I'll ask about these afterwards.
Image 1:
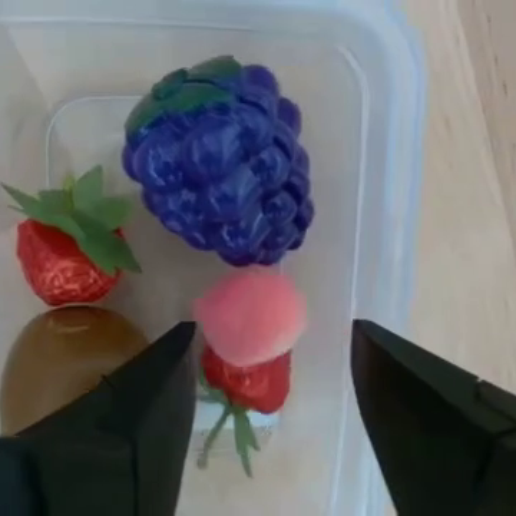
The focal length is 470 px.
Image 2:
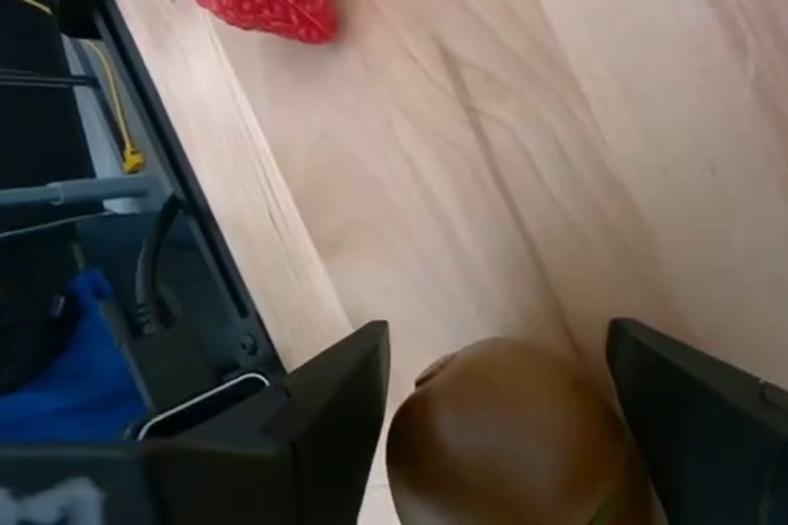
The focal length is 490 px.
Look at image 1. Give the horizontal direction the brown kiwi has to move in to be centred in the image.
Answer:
right
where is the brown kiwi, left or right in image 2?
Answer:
right
